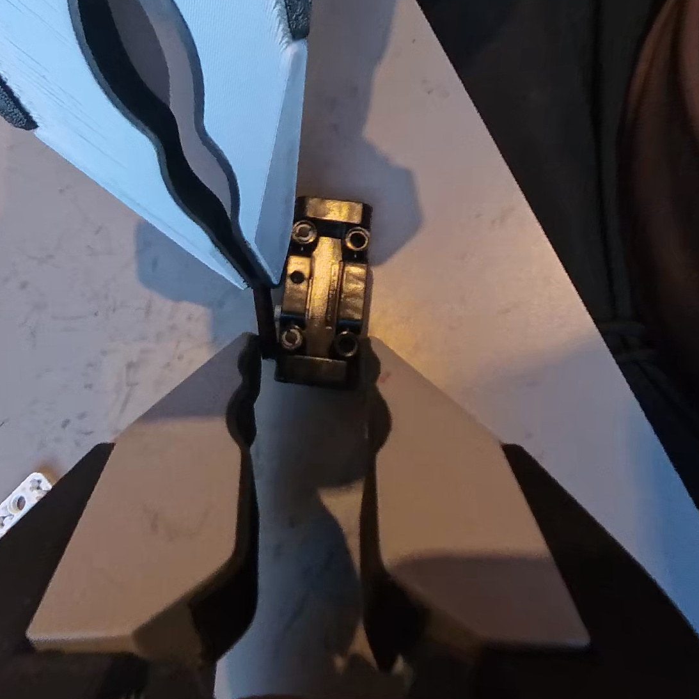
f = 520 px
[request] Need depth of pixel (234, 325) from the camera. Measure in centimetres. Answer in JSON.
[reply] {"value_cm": 16.3}
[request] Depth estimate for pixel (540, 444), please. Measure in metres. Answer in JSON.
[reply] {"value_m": 0.145}
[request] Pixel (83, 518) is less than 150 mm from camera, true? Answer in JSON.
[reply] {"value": true}
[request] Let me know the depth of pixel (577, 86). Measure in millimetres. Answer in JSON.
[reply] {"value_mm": 267}
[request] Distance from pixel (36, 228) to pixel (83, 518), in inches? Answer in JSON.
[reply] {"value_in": 5.7}
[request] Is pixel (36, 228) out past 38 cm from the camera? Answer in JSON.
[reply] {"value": false}
